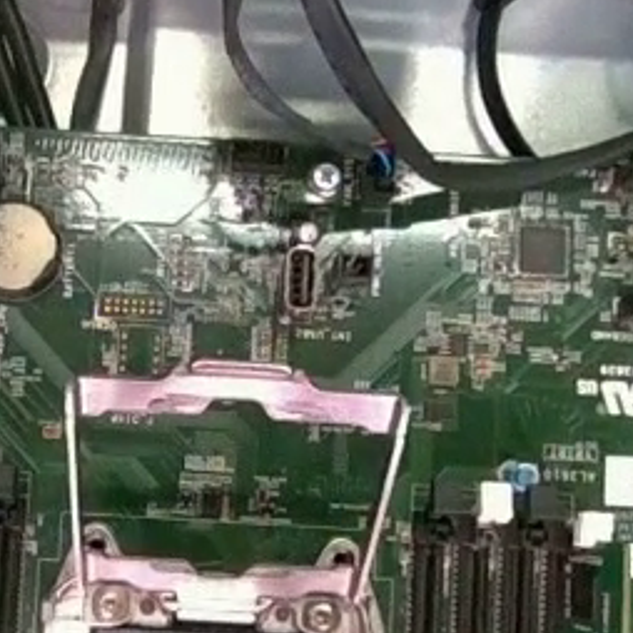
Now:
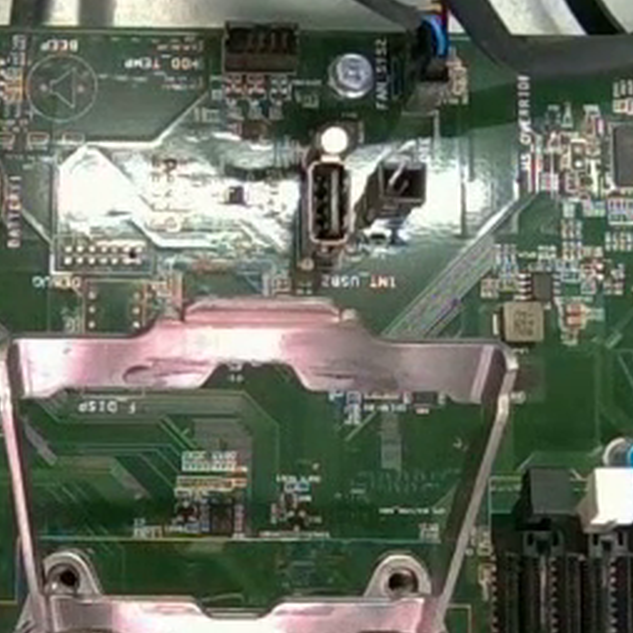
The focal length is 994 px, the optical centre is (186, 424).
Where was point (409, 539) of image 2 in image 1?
[351, 528]
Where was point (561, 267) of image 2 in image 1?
[475, 331]
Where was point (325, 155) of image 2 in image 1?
[300, 243]
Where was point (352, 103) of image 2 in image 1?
[324, 202]
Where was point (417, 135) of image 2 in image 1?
[373, 226]
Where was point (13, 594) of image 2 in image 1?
[56, 553]
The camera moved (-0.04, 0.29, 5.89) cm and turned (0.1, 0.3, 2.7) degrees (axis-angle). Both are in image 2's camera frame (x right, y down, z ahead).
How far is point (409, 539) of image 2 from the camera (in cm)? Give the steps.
Match in image 1: (351, 528)
Lens distortion: small
With the camera's turn undone = (351, 528) rotated by (-0.1, -0.3, -2.7) degrees = (350, 522)
Shift in x = 350 − 409 = -59 px
Pixels from centre = 350 − 186 = 164 px
Depth = (focal length × move right − pixels from centre × move ahead) ÷ shift = (994 × (-0.04) − 164 × 5.89) ÷ (-59) = (-39.76 − 965.96) ÷ (-59) = -1005.72 ÷ (-59) = 17.0 cm
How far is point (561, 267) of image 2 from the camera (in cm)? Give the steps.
Match in image 1: (475, 331)
Lens distortion: small
With the camera's turn undone = (475, 331) rotated by (-0.1, -0.3, -2.7) degrees = (465, 320)
Shift in x = 465 − 561 = -96 px
Pixels from centre = 465 − 186 = 279 px
Depth = (focal length × move right − pixels from centre × move ahead) ÷ shift = (994 × (-0.04) − 279 × 5.89) ÷ (-96) = (-39.76 − 1643.31) ÷ (-96) = -1683.07 ÷ (-96) = 17.5 cm
